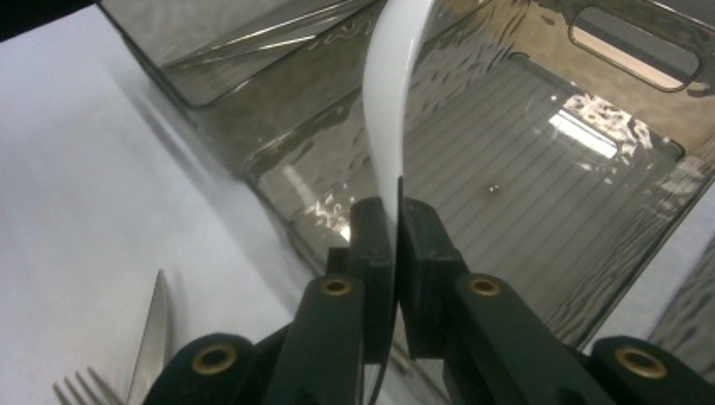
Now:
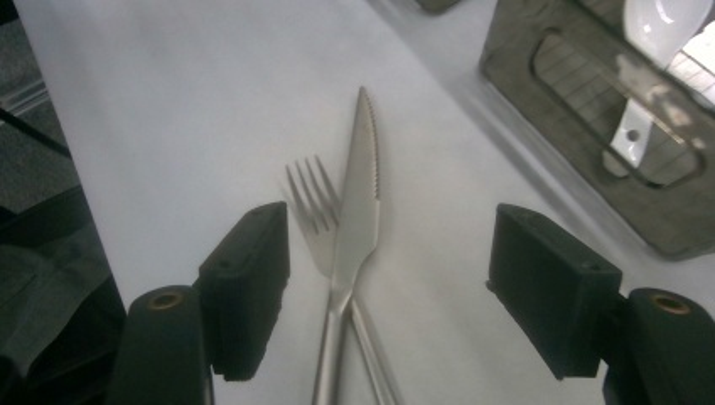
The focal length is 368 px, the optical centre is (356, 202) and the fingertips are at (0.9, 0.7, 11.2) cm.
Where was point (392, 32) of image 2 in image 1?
[204, 202]
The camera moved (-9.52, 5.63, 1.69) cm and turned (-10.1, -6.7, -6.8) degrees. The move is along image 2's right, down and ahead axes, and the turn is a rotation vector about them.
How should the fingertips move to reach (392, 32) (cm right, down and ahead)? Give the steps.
Same point in image 1: (204, 202)
Lens distortion: small
Without the rotation = (204, 202) rotated by (10.1, 6.7, 6.8) degrees = (255, 123)
Shift in x = 255 - 392 = -137 px
Pixels from centre = 255 - 356 = -101 px
Depth = (focal length × move right - pixels from centre × move ahead) / shift = (368 × (-9.52) - (-101) × 1.69) / (-137) = (-3503.36 - (-170.69)) / (-137) = -3332.67 / (-137) = 24.3 cm
Right of the camera = (x - centre x) × depth / focal length = (392 - 356) × 24.3 / 368 = 2.4 cm
Down from the camera = (y - centre y) × depth / focal length = (32 - 202) × 24.3 / 368 = -11.2 cm
From the fingertips = (right, down, depth) - fingertips = (2.4, -11.2, 24.3) - (0.9, 0.7, 11.2) = (1.5, -11.9, 13.1) cm
Between the fingers? no
